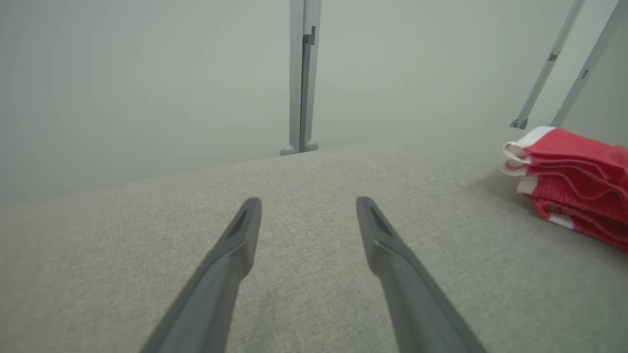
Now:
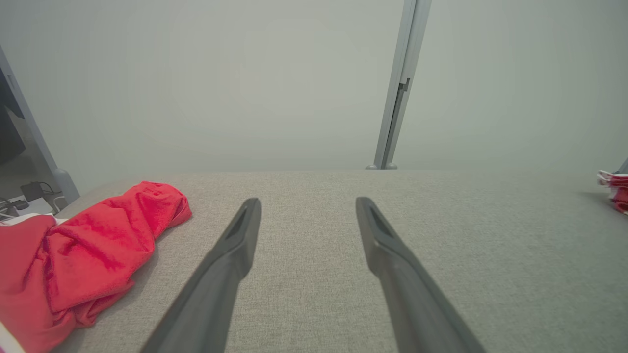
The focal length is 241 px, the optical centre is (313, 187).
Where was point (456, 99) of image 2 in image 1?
[372, 54]
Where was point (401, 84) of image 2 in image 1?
[306, 35]
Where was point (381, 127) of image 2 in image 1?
[290, 96]
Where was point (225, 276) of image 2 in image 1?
on the gripper
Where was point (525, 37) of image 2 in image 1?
out of view
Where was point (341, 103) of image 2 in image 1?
[227, 65]
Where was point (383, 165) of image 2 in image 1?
[302, 146]
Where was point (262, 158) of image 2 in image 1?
[124, 160]
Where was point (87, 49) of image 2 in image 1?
out of view
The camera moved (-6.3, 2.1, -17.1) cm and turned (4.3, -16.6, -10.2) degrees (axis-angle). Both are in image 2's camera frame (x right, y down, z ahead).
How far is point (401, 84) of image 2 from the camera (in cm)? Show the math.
In image 1: (306, 35)
Lens distortion: small
With the camera's turn undone = (306, 35) rotated by (-4.3, 16.6, 10.2) degrees = (402, 60)
Parallax in y = 60 - 84 = -24 px
Pixels from centre = 60 - 187 = -127 px
Depth = (focal length × move down - pixels from centre × move ahead) / parallax = (241 × 2.1 - (-127) × (-17.1)) / (-24) = (506.1 - 2171.7) / (-24) = -1665.6 / (-24) = 69.4 cm
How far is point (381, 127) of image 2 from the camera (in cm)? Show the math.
In image 1: (290, 96)
Lens distortion: small
With the camera's turn undone = (290, 96) rotated by (-4.3, 16.6, 10.2) degrees = (375, 118)
Parallax in y = 118 - 127 = -9 px, too small to triangulate
Estimated depth ≈ 73.3 cm
